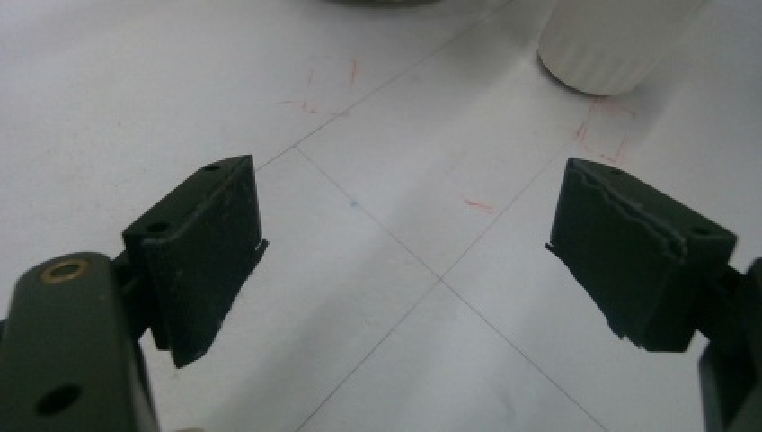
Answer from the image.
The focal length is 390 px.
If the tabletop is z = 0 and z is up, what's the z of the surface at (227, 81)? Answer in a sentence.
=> Its height is 0.0 cm.
